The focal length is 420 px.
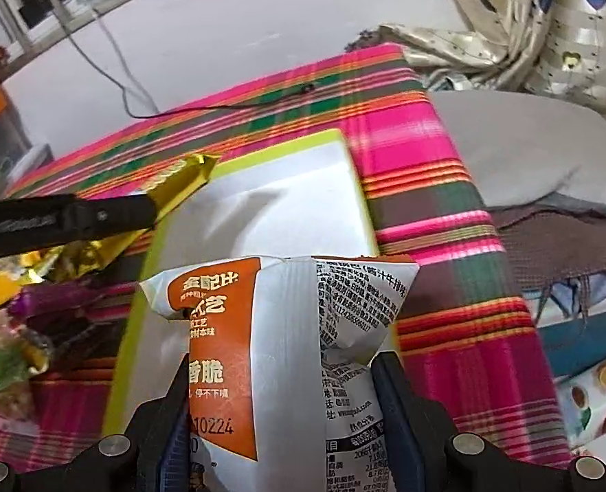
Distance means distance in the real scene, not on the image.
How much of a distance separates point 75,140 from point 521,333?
104.0 centimetres

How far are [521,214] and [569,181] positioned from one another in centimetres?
10.0

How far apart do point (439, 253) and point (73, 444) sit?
10.66 inches

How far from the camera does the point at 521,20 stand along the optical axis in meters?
0.561

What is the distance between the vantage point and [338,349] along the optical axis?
10.2 cm

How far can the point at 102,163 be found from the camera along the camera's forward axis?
1.899 ft

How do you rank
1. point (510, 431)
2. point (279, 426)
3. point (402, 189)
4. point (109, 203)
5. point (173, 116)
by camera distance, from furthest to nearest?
point (173, 116) > point (402, 189) > point (109, 203) > point (510, 431) > point (279, 426)

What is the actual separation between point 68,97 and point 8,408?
83.1 cm

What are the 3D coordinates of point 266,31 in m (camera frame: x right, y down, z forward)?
(-0.068, -0.412, 0.735)

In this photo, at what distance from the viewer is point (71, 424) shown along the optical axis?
9.52 inches

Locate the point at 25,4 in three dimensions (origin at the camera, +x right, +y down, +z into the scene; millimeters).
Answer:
(-654, -582, 723)

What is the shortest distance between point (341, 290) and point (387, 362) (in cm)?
2.2

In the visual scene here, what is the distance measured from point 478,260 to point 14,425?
0.359m

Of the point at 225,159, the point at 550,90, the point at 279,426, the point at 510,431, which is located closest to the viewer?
the point at 279,426

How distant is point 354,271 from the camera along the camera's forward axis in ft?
0.370

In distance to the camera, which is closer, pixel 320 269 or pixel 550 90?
pixel 320 269

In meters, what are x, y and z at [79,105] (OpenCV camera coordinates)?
(-0.522, -0.334, 0.855)

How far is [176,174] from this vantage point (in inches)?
9.45

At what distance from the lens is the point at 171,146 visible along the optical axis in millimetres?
524

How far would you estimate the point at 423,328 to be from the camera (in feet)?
0.718

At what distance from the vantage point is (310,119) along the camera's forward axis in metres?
0.447

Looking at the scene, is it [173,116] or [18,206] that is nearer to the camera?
[18,206]

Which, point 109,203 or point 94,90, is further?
point 94,90
